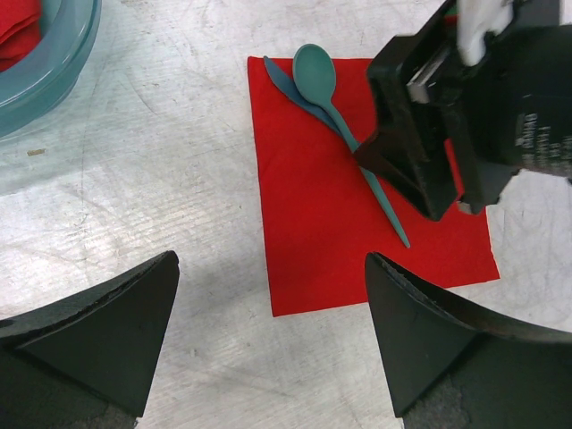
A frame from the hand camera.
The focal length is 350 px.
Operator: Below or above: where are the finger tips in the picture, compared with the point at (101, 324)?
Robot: above
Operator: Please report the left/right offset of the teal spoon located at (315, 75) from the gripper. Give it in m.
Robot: 0.027 m to the right
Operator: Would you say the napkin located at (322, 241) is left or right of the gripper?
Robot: right
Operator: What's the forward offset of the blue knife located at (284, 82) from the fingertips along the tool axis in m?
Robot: 0.175 m
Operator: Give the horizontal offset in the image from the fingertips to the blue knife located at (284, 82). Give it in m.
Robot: 0.003 m to the right
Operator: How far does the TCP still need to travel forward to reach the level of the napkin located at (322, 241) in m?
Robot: 0.077 m
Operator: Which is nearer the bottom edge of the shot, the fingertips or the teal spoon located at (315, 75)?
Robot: the fingertips
